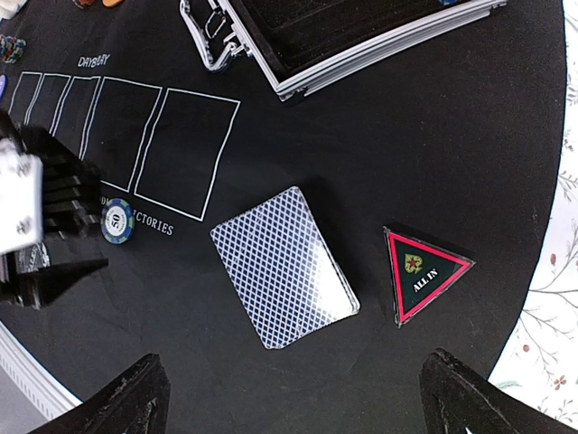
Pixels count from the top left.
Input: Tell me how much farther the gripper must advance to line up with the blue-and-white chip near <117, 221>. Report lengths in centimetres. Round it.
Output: 15 centimeters
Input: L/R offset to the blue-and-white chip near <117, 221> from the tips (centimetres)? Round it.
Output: Left by 15 centimeters
